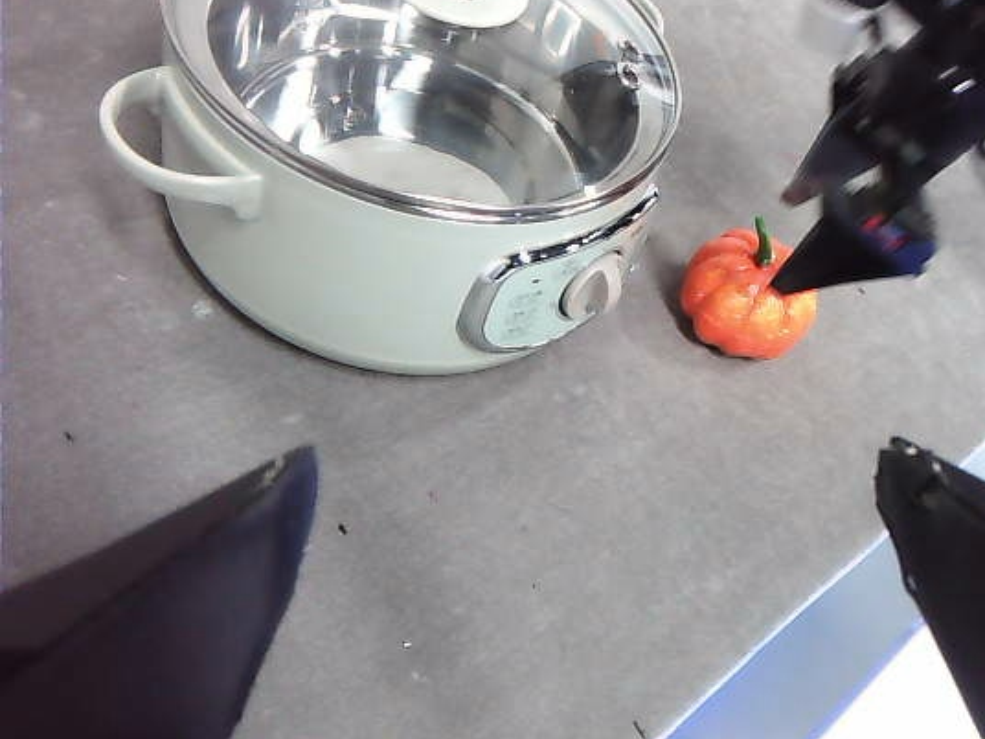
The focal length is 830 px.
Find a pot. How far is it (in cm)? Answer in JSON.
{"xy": [414, 105], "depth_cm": 51.5}
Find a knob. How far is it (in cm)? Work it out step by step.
Pixel: (594, 291)
Opposite edges: (567, 318), (623, 262)
Span in the image = sqrt((623 - 567)^2 + (318 - 262)^2) = 79 px
Physical span: about 3.9 cm
Depth = focal length * physical span / span in the image = 830 * 3.9 / 79 = 41.0 cm
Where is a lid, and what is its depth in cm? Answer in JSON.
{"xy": [504, 96], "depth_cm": 49.4}
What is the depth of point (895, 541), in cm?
12.8
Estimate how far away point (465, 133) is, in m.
0.521
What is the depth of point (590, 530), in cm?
41.6
